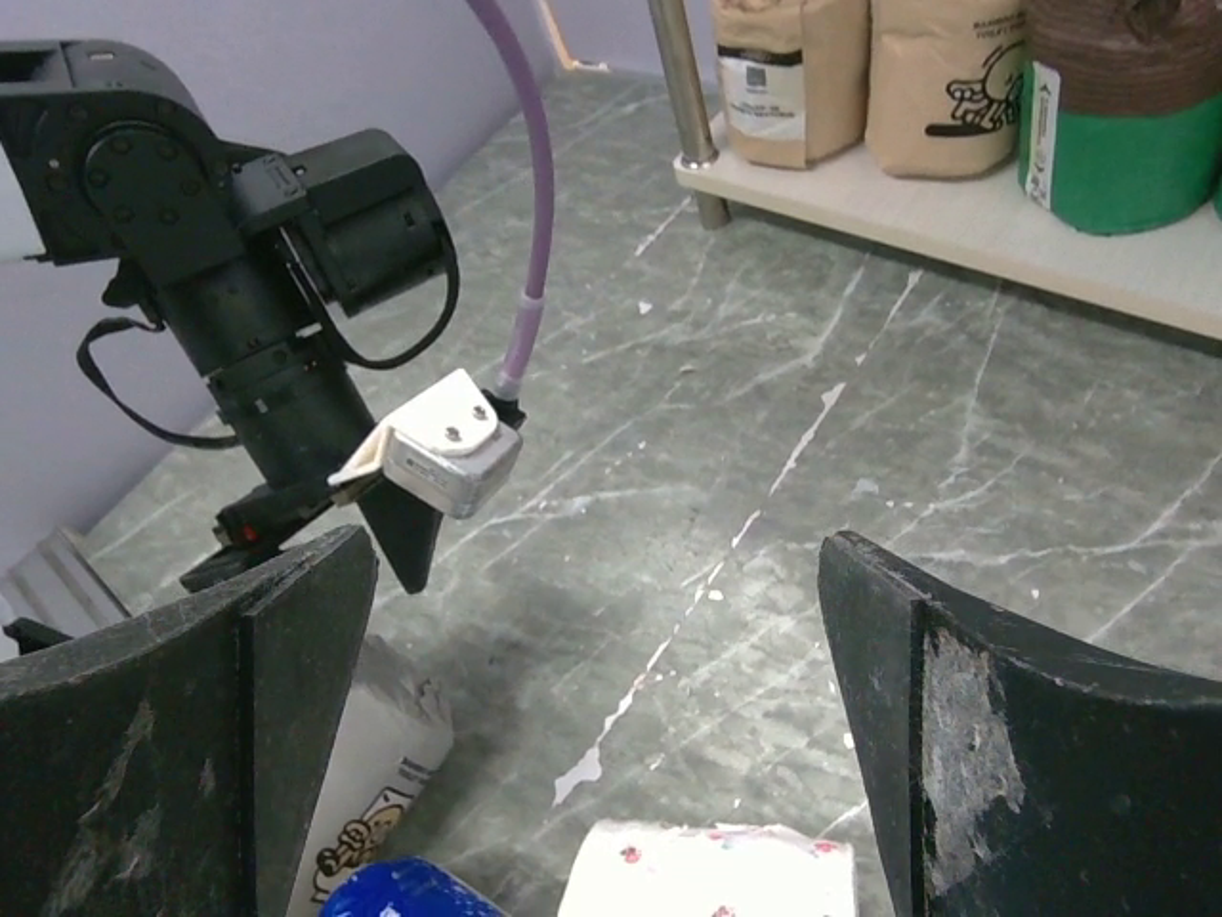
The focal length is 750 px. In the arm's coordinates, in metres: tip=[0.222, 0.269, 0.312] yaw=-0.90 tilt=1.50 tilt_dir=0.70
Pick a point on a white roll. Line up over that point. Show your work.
White roll: at (642, 870)
Going straight down, the gripper lands at: (790, 807)
Gap right in the image: about -0.054 m
Gap up in the image: about -0.036 m
Image right, in the arm's axes = (cos(yaw), sin(yaw)) = (cos(-0.90), sin(-0.90)) = (0.622, -0.783)
Image up, in the arm's axes = (-sin(yaw), cos(yaw)) = (0.783, 0.622)
Move = gap right * image right + gap up * image up = -0.054 * (0.622, -0.783) + (-0.036) * (0.783, 0.622) = (-0.062, 0.020) m
New position = tip + move = (0.222, 0.269) + (-0.062, 0.020) = (0.160, 0.289) m
Length of the move = sqrt((-0.062)^2 + 0.020^2) = 0.065 m
Lined up before the move (within 0.02 m)? 0.065 >= 0.02, so no
